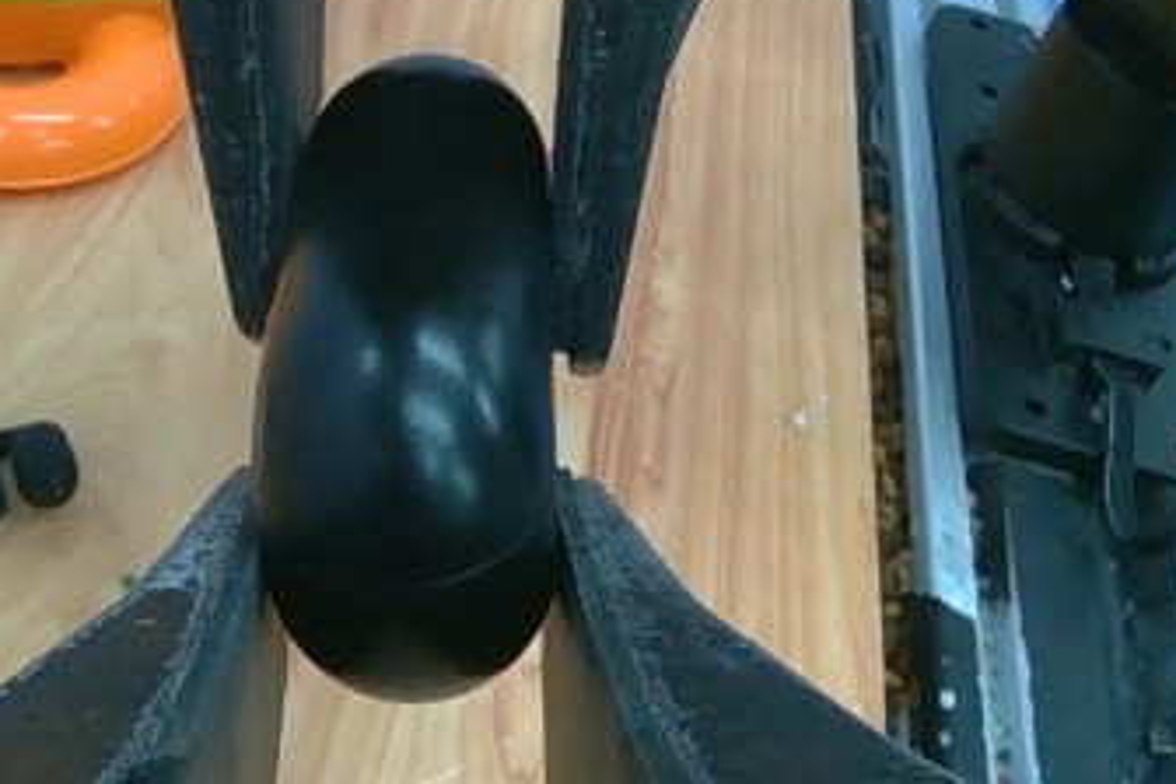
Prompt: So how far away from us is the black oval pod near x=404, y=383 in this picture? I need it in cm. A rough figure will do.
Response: roughly 12 cm

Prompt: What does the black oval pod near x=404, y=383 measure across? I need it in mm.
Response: roughly 24 mm

